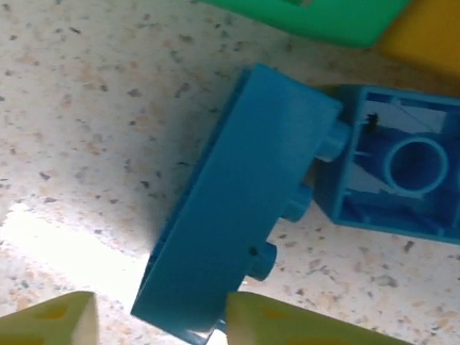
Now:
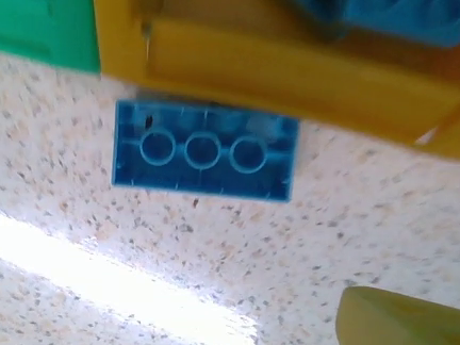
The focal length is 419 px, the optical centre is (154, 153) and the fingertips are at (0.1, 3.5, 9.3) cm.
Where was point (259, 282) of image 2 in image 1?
out of view
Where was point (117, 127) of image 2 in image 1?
[355, 128]
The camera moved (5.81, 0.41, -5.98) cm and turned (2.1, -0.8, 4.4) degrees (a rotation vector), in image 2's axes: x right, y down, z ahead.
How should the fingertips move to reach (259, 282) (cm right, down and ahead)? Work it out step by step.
Same point in image 1: out of view, so can't triangulate
Depth by eye ≈ 17.6 cm
Right of the camera = (x - centre x) · depth / focal length = (259 - 154) · 17.6 / 419 = 4.4 cm
Down from the camera = (y - centre y) · depth / focal length = (282 - 153) · 17.6 / 419 = 5.4 cm
From the fingertips = (right, down, depth) - fingertips = (4.4, 5.4, 17.6) - (0.1, 3.5, 9.3) = (4.3, 1.9, 8.3) cm
Between the fingers? no
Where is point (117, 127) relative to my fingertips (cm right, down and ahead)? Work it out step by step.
Same point in image 1: (355, 128)
Lens distortion: small
With the camera's turn undone = (355, 128) rotated by (-2.1, 0.8, -4.4) degrees = (360, 128)
Disparity in x = 360 - 117 = 243 px
Pixels from centre = 360 - 154 = 206 px
Depth = (focal length · move right - pixels from centre · move ahead) / disparity = (419 · 5.81 - 206 · (-5.98)) / 243 = (2434.39 - (-1231.88)) / 243 = 3666.27 / 243 = 15.1 cm
Right of the camera = (x - centre x) · depth / focal length = (117 - 154) · 15.1 / 419 = -1.3 cm
Down from the camera = (y - centre y) · depth / focal length = (127 - 153) · 15.1 / 419 = -0.9 cm
From the fingertips = (right, down, depth) - fingertips = (-1.3, -0.9, 15.1) - (0.1, 3.5, 9.3) = (-1.4, -4.4, 5.8) cm
Between the fingers? no
